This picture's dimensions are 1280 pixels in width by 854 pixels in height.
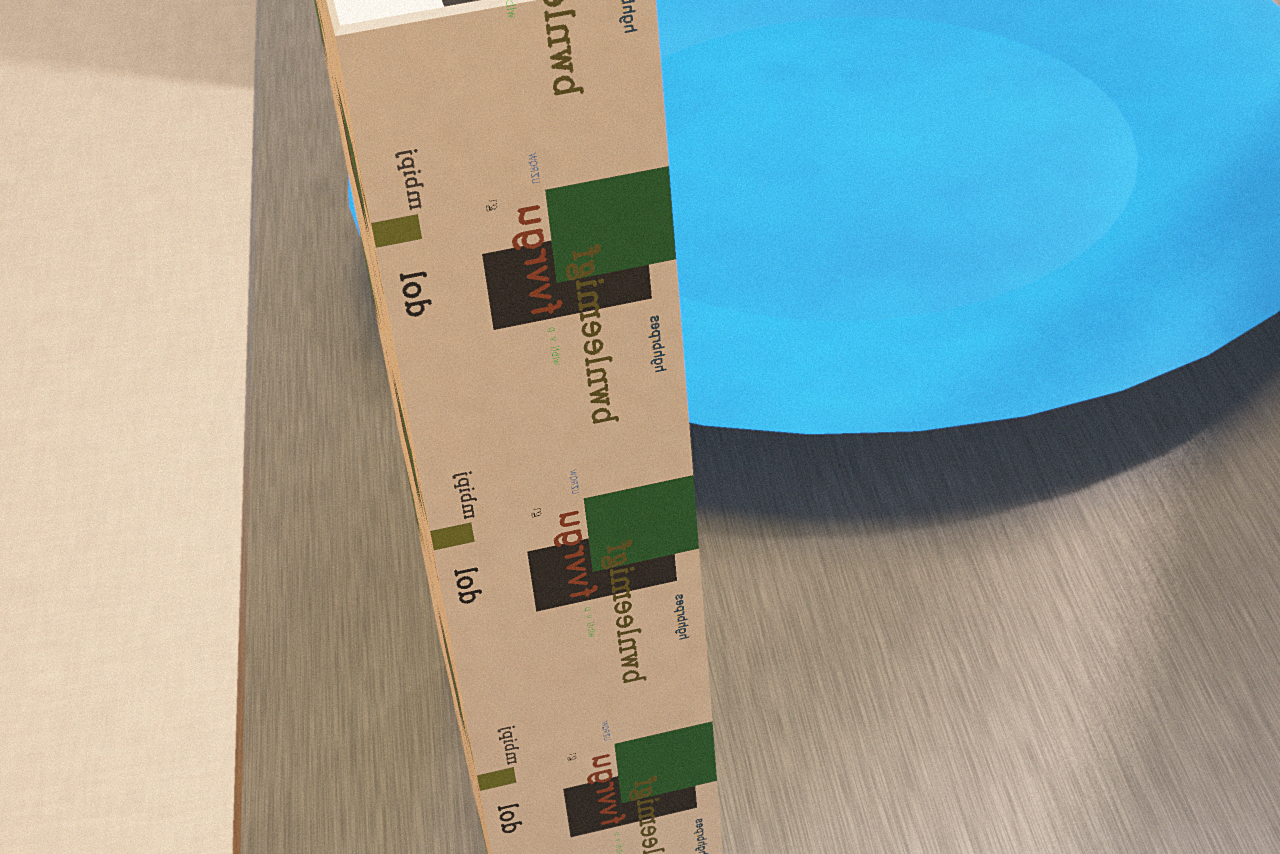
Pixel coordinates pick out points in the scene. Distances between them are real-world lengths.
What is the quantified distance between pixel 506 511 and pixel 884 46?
1.120 feet

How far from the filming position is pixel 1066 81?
558 millimetres

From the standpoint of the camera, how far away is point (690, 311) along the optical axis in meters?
0.483

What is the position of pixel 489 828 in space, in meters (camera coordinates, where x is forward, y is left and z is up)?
(0.314, 0.024, -0.063)

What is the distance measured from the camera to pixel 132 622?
175.0cm

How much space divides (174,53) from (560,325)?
2.432 metres

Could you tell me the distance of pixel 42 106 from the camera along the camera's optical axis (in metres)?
2.489

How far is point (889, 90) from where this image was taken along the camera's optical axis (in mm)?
562

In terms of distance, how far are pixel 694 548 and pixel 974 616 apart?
0.133m

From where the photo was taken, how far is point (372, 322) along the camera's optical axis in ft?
1.642

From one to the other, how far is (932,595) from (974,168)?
0.518 ft

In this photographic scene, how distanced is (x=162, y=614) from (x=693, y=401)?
4.567ft

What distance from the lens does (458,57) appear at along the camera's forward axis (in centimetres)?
23.2

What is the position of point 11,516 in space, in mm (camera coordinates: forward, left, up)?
(1876, 589, -84)

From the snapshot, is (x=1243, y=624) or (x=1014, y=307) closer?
(x=1243, y=624)

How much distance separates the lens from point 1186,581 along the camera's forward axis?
0.408 meters

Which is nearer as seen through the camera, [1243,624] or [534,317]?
[534,317]

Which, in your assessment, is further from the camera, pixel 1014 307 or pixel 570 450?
pixel 1014 307

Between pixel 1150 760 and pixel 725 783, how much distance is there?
0.260ft

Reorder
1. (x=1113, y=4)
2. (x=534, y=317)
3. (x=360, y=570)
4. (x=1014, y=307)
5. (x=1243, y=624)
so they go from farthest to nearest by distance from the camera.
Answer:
1. (x=1113, y=4)
2. (x=1014, y=307)
3. (x=360, y=570)
4. (x=1243, y=624)
5. (x=534, y=317)

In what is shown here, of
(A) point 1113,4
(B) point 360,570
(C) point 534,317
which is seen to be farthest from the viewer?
(A) point 1113,4

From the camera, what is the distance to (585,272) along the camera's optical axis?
0.254 m

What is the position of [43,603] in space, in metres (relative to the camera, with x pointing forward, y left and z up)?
(1.778, 0.530, -0.157)
